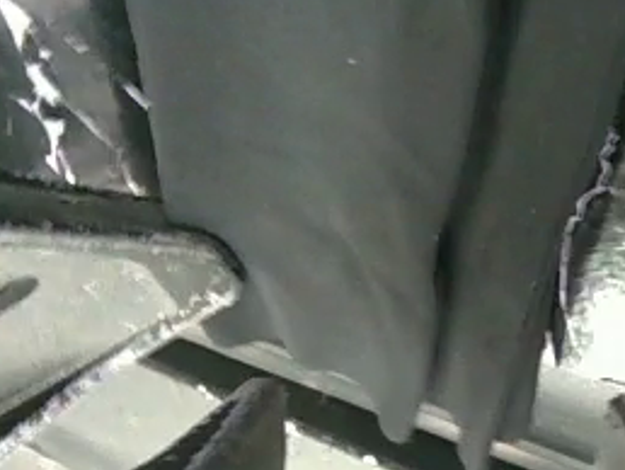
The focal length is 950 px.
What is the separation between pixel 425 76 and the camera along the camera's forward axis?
0.14 meters

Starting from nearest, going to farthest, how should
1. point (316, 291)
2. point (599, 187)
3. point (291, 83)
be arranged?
point (599, 187)
point (291, 83)
point (316, 291)

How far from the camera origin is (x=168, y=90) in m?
0.17

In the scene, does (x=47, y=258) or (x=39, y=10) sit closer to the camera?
(x=47, y=258)

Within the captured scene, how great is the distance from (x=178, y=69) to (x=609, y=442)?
0.312 ft

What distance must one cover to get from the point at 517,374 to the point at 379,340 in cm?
2.8

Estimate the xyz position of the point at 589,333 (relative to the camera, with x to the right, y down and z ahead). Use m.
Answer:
(0.045, 0.016, 0.148)

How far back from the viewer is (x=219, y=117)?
6.72 inches

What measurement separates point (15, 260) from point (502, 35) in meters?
0.09

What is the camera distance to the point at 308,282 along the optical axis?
0.18 meters

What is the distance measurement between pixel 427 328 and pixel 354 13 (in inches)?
2.23

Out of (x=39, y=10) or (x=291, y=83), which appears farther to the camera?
(x=39, y=10)

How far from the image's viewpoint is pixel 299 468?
22.4 centimetres

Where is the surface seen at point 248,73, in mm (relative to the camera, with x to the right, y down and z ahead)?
(-10, -27, 162)

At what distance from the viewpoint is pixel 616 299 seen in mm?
141

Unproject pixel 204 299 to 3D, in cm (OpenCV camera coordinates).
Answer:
(-2.0, 1.2, 18.3)

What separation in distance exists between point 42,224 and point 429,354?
72 millimetres

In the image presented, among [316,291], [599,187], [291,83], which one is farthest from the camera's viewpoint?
[316,291]

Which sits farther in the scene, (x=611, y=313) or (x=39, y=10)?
(x=39, y=10)

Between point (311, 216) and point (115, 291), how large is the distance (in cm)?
3.9

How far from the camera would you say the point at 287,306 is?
185 mm

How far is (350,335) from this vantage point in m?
0.18

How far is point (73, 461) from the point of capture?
0.983 ft
